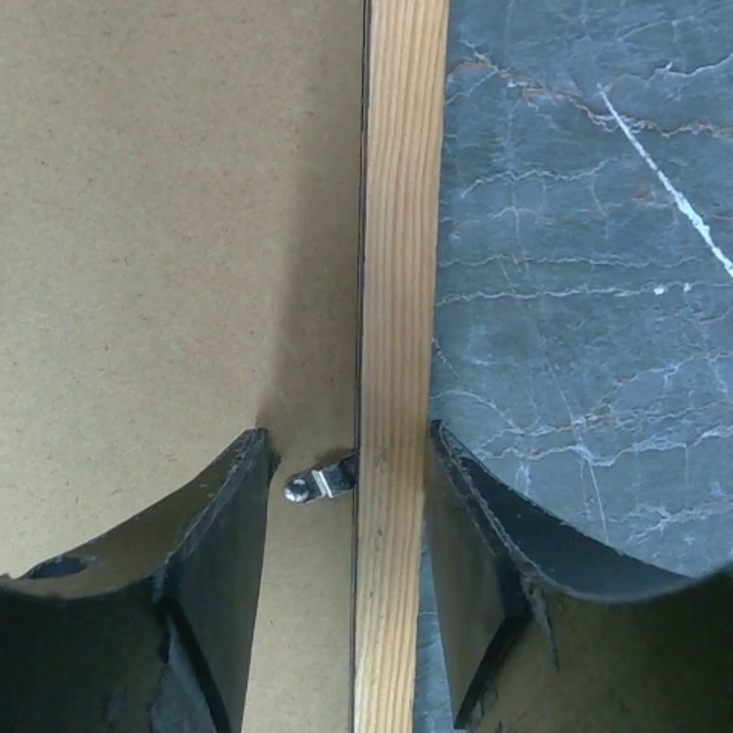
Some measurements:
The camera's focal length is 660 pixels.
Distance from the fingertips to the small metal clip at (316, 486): 2 centimetres.
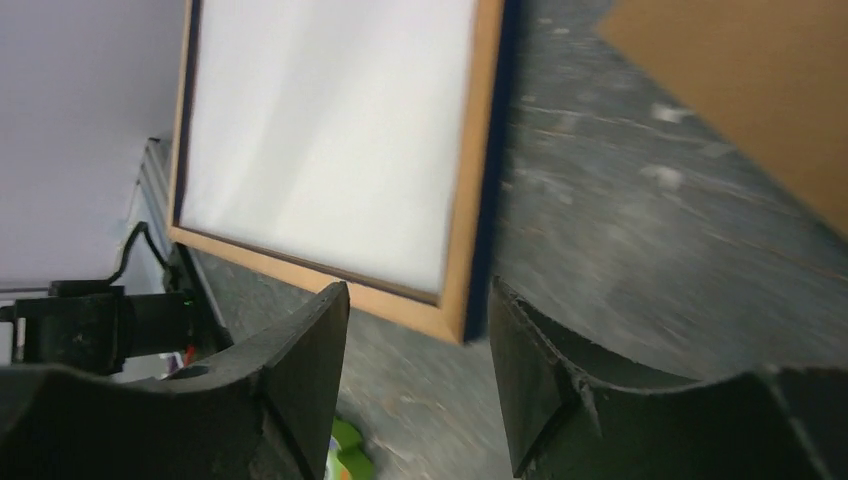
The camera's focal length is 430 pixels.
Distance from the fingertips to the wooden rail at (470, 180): 8 centimetres.
